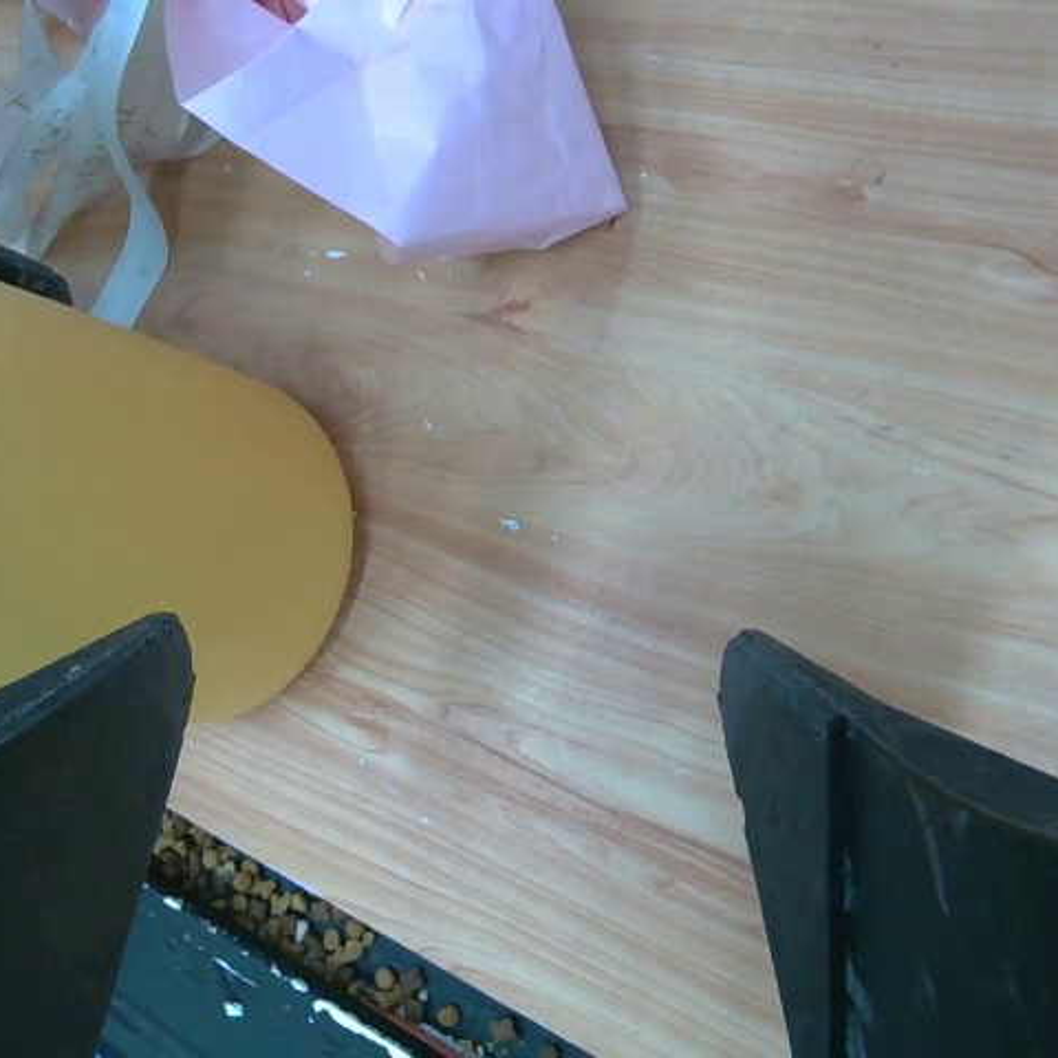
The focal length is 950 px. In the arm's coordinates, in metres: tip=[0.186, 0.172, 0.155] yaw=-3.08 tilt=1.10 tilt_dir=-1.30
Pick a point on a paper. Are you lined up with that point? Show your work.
Paper: at (404, 100)
Going straight down, the gripper lands at: (662, 665)
Gap right in the picture ≈ -0.047 m
Gap up in the picture ≈ 0.150 m
Picture right, in the arm's axes = (cos(yaw), sin(yaw)) = (cos(-3.08), sin(-3.08)) = (-0.998, -0.062)
Picture up, in the arm's axes = (-sin(yaw), cos(yaw)) = (0.062, -0.998)
Move = gap right · picture right + gap up · picture up = -0.047 · (-0.998, -0.062) + 0.150 · (0.062, -0.998) = (0.056, -0.147) m
Target = tip + move = (0.186, 0.172) + (0.056, -0.147) = (0.242, 0.025) m
Distance to move = √(0.056² + (-0.147)²) = 0.157 m
Lined up (within 0.02 m)? 0.157 ≥ 0.02, so no
